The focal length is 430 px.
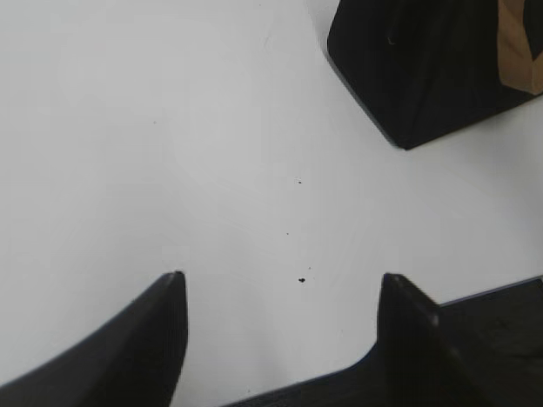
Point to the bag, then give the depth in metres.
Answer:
(421, 64), 0.338 metres

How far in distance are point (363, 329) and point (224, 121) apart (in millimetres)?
223

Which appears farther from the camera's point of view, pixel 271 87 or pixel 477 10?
pixel 271 87

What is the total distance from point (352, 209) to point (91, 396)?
1.048 feet

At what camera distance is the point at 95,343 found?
0.082m

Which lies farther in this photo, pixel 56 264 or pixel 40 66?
pixel 40 66

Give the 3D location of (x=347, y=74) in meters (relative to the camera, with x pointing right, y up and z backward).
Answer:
(0.076, 0.130, -0.426)

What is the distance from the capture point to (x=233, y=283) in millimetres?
336

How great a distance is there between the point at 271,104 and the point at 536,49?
0.738 feet

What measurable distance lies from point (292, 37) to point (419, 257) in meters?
0.272

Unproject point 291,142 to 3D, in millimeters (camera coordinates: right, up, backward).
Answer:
(19, 58, -400)

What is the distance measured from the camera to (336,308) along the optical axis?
1.084 feet

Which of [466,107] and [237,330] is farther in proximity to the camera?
[466,107]

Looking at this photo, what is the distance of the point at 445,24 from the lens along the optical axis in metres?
0.308

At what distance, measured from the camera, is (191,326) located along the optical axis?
0.320 m

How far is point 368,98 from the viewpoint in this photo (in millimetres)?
407

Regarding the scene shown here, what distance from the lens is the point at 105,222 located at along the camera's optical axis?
35.6cm

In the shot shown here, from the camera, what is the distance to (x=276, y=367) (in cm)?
31.0
